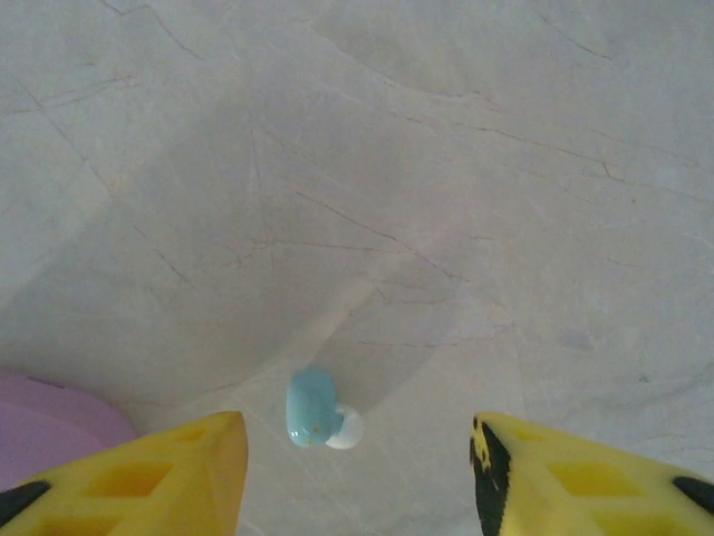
Which is closer: the light-blue earbud at 314,408, the point at 677,390?
[1] the light-blue earbud at 314,408
[2] the point at 677,390

1

Roughly how far is the light-blue earbud at 314,408 from the point at 285,228 in the actual scene?
[1] 9.7cm
[2] 1.4cm
[3] 2.7cm
[4] 5.1cm

4

camera to the point at 355,324 distance pls
[1] 13.4cm
[2] 19.2cm

1

In three-dimensional space, how far apart are the point at 677,390 and the point at 345,410?
[1] 13.2cm
[2] 23.9cm
[3] 7.3cm
[4] 4.0cm

1

Report the depth value at the point at 317,114.
[1] 12.7cm
[2] 2.8cm
[3] 5.9cm

1

